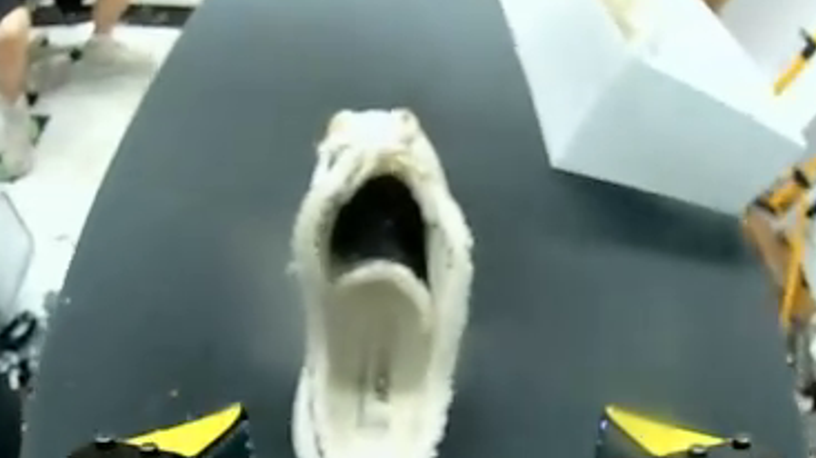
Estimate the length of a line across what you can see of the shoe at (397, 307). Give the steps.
Physical size: about 8.1 cm
Edges: (301, 307), (468, 307)
Size in the image = 468 - 301 = 167 px
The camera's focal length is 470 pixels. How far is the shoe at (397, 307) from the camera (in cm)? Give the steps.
Depth = focal length * physical size / size in the image = 470 * 8.1 / 167 = 22.8 cm
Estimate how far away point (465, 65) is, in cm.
49.3
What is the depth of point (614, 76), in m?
0.347
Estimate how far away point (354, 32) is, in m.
0.474
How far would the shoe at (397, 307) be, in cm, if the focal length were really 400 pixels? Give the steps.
Depth = focal length * physical size / size in the image = 400 * 8.1 / 167 = 19.4 cm
